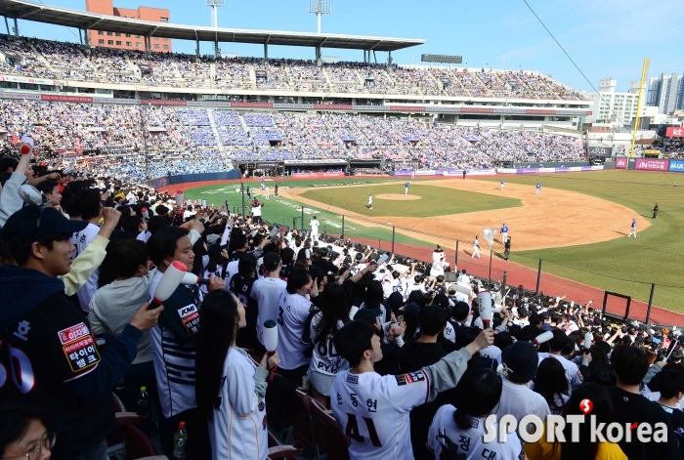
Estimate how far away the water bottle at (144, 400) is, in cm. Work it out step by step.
Opposite edges: (144, 386), (142, 416)
Physical size ~ 26.6 cm
Size in the image = sqrt((144 - 142)**2 + (416 - 386)**2) = 30 px
Focal length ~ 460 px
Depth = focal length * physical size / size in the image = 460 * 26.6 / 30 = 407.9 cm
